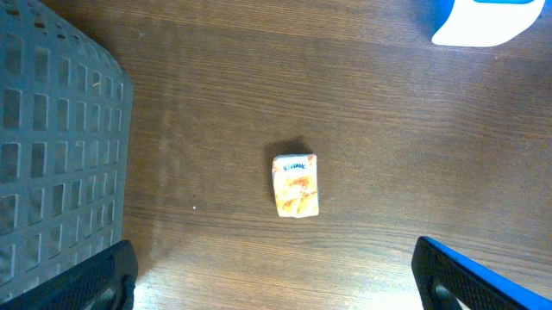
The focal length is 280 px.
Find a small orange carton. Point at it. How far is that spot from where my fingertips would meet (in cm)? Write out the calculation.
Where the fingertips would meet: at (273, 254), depth ≈ 9.5 cm
Small orange carton: at (295, 184), depth ≈ 34.7 cm
Ahead = object depth - fingertip depth = 34.7 - 9.5 = 25.2 cm
Right of the fingertips ≈ 2.4 cm
Down from the fingertips ≈ 0.2 cm
Distance = √(ahead² + right² + down²) = √(25.2² + 2.4² + 0.2²) = 25.3 cm
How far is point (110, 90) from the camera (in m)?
0.301
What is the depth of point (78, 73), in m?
0.246
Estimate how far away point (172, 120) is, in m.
0.374
